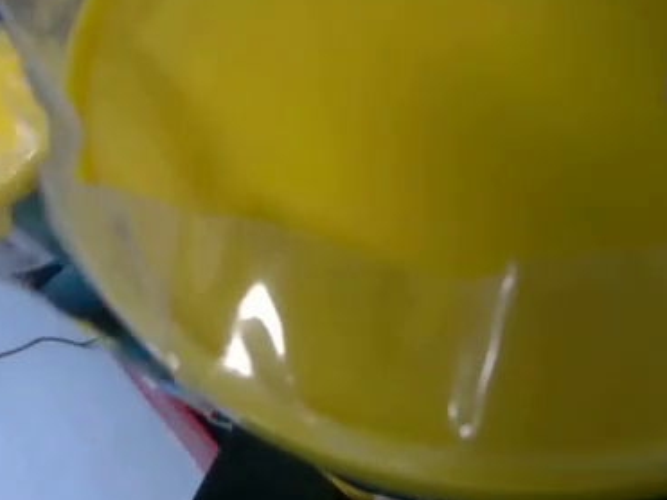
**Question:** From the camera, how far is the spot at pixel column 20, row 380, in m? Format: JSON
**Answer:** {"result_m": 1.61}

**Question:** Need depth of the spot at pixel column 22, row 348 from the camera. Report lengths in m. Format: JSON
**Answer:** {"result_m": 1.66}

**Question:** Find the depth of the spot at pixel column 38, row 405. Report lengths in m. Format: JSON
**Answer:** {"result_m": 1.56}

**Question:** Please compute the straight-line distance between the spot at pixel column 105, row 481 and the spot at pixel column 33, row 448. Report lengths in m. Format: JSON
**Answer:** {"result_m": 0.22}

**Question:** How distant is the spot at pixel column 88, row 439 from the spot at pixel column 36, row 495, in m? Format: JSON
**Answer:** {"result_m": 0.15}

